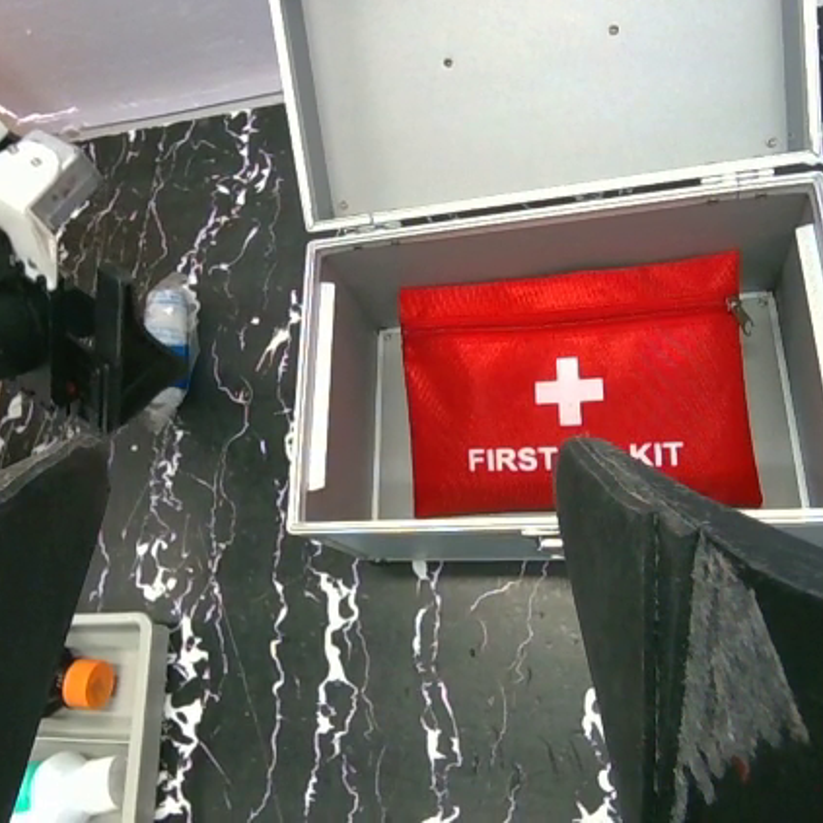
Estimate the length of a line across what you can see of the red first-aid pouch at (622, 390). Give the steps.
Real span ~ 18.0 cm
Edges: (409, 411), (742, 379)
Span in the image = sqrt((742 - 409)**2 + (411 - 379)**2) = 335 px
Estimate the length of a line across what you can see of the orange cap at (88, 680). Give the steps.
Real span ~ 2.8 cm
Edges: (88, 658), (88, 707)
Span in the image = 707 - 658 = 49 px
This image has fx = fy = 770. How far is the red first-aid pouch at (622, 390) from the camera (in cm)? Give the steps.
Depth = focal length * real span / span in the image = 770 * 18.0 / 335 = 41.4 cm
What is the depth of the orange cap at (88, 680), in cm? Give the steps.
Depth = focal length * real span / span in the image = 770 * 2.8 / 49 = 44.0 cm
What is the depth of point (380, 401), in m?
0.50
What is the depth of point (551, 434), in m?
0.42
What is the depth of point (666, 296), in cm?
40.7
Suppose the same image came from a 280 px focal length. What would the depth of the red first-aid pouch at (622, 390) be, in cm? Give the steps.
Depth = focal length * real span / span in the image = 280 * 18.0 / 335 = 15.0 cm
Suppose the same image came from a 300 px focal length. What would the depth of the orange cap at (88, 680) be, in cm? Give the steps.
Depth = focal length * real span / span in the image = 300 * 2.8 / 49 = 17.1 cm
